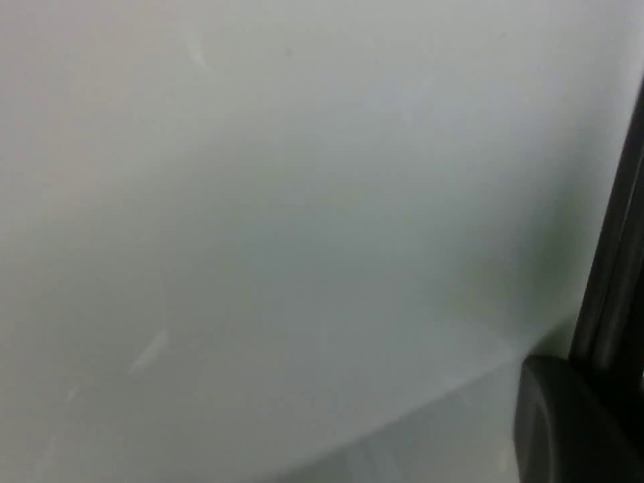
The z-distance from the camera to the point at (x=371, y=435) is 11.0cm.
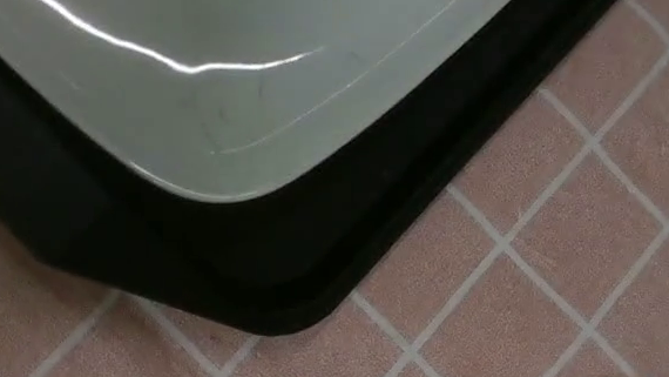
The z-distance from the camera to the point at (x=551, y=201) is 35.4cm.
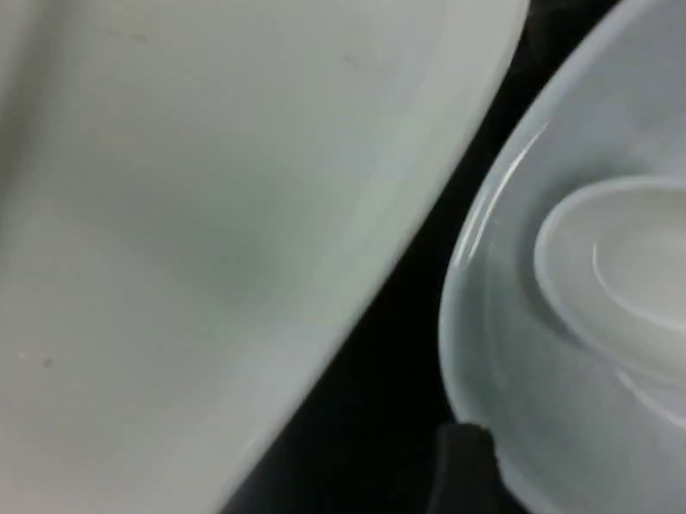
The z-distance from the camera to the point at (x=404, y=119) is 15.2cm.
